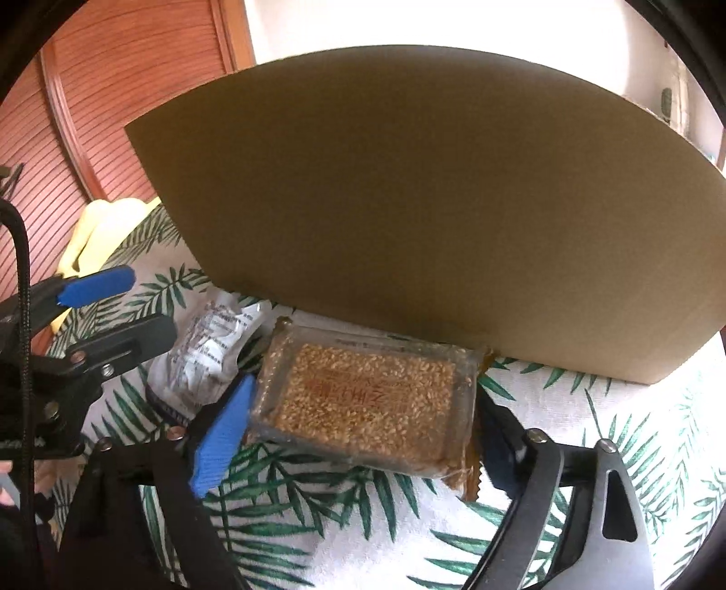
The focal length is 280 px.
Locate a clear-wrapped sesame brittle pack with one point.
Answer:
(367, 404)

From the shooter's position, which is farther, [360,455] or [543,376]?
[543,376]

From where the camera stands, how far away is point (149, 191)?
622mm

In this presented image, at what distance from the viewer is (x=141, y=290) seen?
183 mm

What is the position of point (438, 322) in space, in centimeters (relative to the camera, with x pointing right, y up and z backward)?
(3.4, -0.9, -11.3)

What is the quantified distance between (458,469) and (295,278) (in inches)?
4.01

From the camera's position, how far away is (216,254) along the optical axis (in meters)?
0.135

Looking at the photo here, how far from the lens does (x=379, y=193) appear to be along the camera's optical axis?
0.072 metres

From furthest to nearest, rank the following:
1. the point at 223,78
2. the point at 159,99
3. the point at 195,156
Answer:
the point at 159,99
the point at 195,156
the point at 223,78

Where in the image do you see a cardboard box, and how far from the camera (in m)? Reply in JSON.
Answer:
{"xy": [408, 204], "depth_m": 0.072}

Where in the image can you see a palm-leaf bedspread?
(590, 409)

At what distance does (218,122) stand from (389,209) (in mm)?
60

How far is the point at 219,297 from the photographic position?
142mm

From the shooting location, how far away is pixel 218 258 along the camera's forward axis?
0.447 ft

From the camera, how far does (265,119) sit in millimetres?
62

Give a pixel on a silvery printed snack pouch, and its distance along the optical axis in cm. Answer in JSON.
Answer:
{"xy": [204, 354], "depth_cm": 12.1}

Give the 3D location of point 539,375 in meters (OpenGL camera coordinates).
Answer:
(0.091, -0.037, -0.114)

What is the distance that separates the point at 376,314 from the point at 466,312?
4.1cm

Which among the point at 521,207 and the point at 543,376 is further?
the point at 543,376

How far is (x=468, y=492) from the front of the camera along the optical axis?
7.6cm

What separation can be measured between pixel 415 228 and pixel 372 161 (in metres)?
0.024
